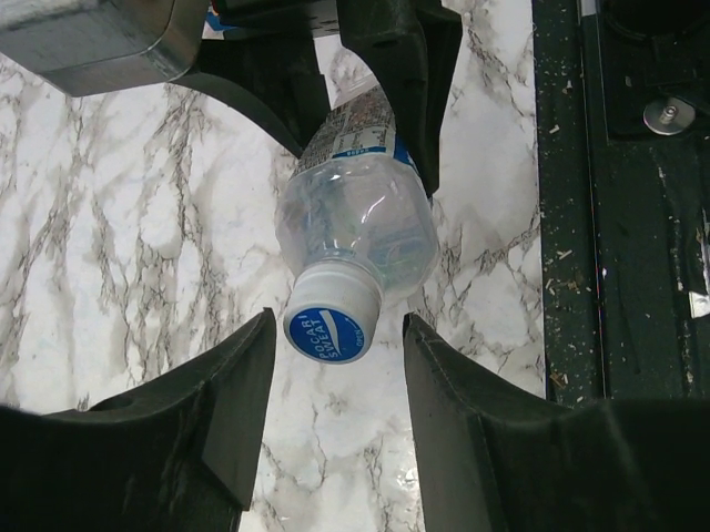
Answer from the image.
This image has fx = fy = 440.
Robot self-check: advance 6.7 cm in gripper direction; still short of the bottle? (Y/N)
N.
If I'm looking through this camera, how far away is the cap? In centimeters, please. Round it. Reply in plain English.
That's 13 cm.
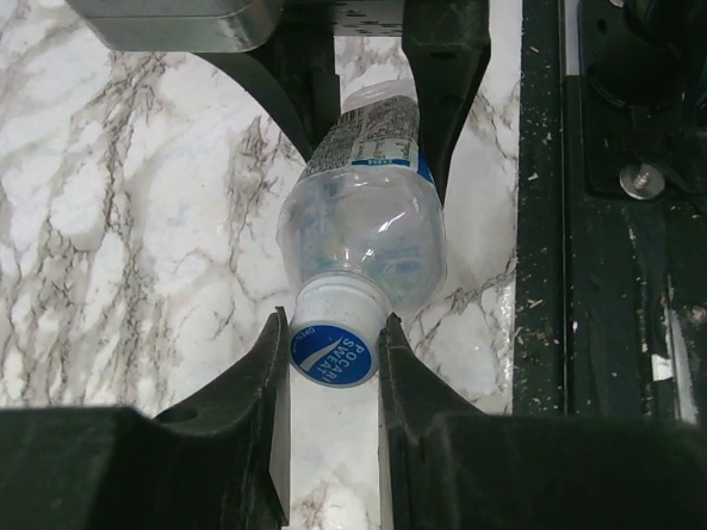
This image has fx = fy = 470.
Robot self-check: advance 1 cm in gripper direction; still short of the bottle? (Y/N)
Y.
If I'm looking through this camera, how far away is the cap? In centimeters, please. Round it. Reply in plain English.
That's 13 cm.
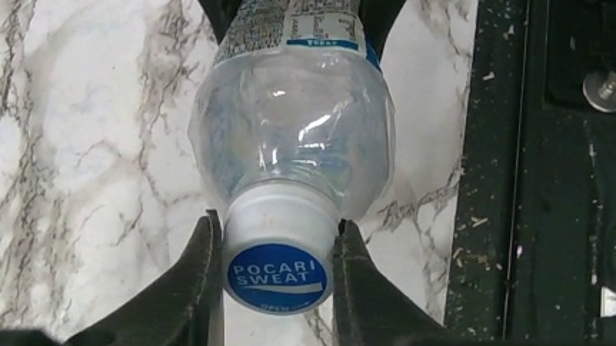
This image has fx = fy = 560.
If I'm looking through this camera, how far away is the cap at pixel (282, 222)? In centimeters, please. Round it. Reply in plain English.
That's 13 cm.
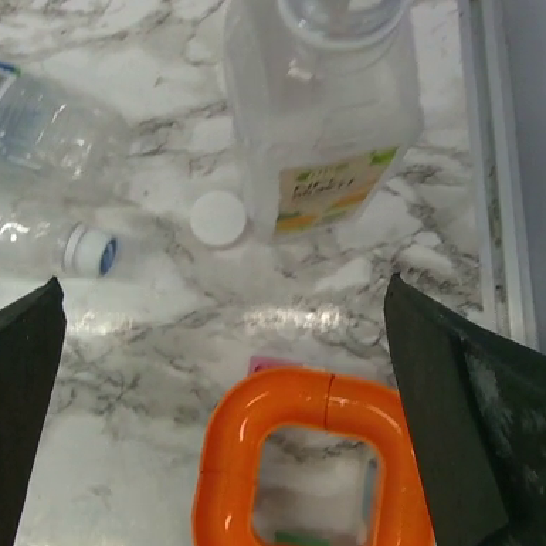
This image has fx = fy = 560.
If I'm looking through this camera, how far away is the white cap at pixel (219, 213)? In centimeters, please. Round it. Reply in plain English.
That's 37 cm.
